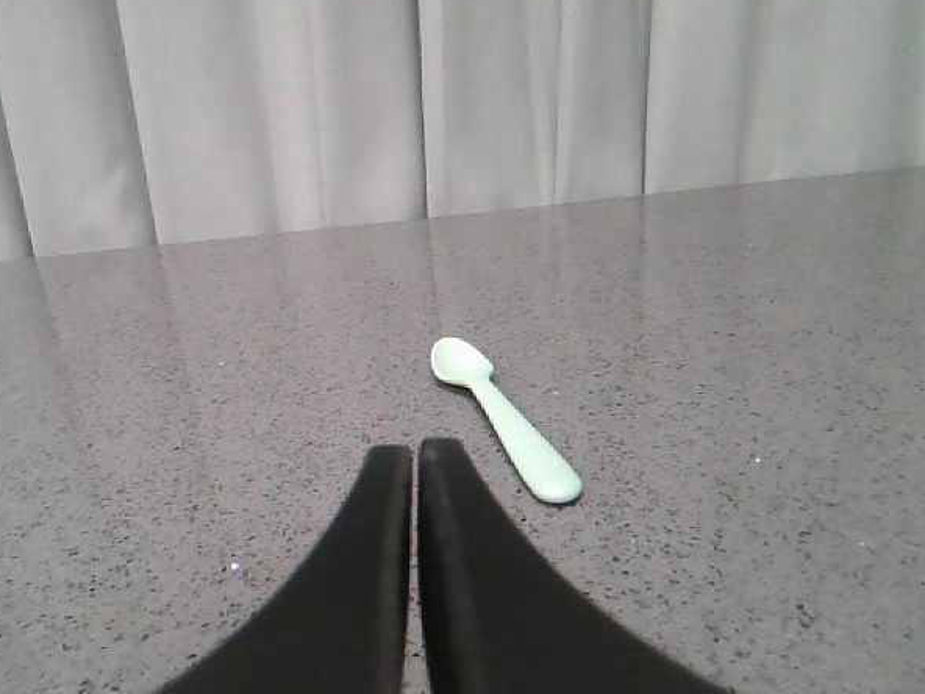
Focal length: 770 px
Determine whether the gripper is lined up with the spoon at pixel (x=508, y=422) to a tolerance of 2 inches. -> No.
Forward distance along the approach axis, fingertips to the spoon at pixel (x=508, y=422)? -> 8.8 inches.
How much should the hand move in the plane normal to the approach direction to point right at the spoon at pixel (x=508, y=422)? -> Right by 2.1 inches / down by 4.8 inches.
